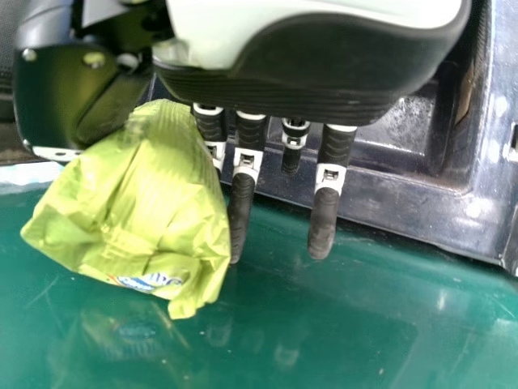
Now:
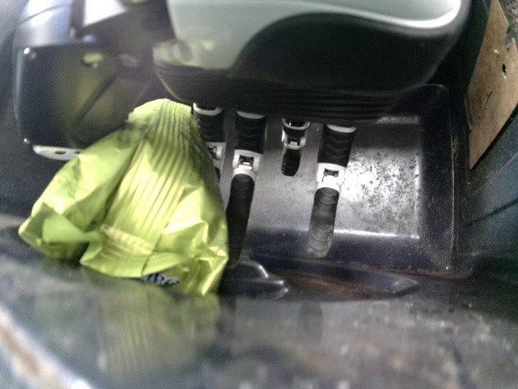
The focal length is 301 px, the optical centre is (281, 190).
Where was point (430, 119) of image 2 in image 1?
[444, 82]
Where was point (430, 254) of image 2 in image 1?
[429, 165]
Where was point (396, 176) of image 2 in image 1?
[417, 114]
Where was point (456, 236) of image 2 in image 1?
[444, 158]
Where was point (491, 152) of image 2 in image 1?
[460, 123]
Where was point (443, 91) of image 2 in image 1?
[454, 67]
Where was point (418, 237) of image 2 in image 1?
[424, 154]
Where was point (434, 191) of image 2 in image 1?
[437, 128]
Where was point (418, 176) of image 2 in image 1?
[430, 117]
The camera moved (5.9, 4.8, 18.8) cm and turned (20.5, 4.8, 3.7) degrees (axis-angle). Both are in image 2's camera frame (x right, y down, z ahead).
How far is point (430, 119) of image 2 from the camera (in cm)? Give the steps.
In image 1: (444, 82)
Lens distortion: too large to triangulate
Depth by eye ≈ 28.0 cm
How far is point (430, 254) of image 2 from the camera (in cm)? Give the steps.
In image 1: (429, 165)
Lens distortion: too large to triangulate
Depth by eye ≈ 25.2 cm
